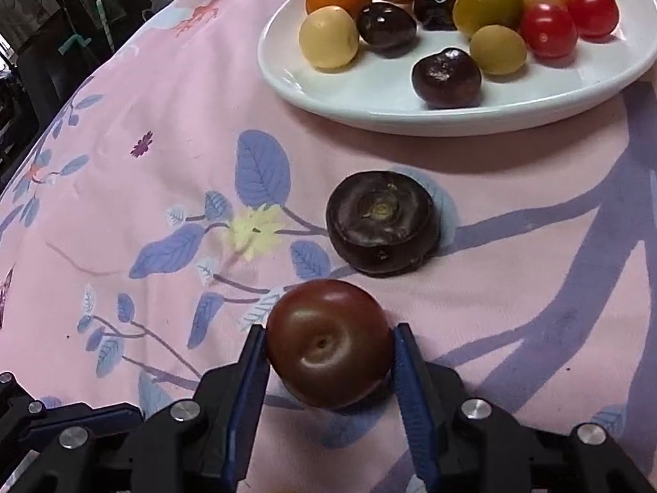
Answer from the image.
I need the plate at [371, 94] at the dark red tomato at [592, 7]. Do I move it left or right in the picture?
Right

With respect to the picture, does the dark wrinkled fruit at [382, 218] head down or up to reach the dark purple fruit at [386, 27]?
Up

For the dark purple fruit at [386, 27] to end up at the dark red tomato at [592, 7], does it shift right or left?
Right

When the dark red tomato at [592, 7] is moved to the dark wrinkled fruit at [382, 218], does it go right or left in the photo?
Left

width of the dark wrinkled fruit at [382, 218] more than 17 mm? Answer yes or no.
Yes

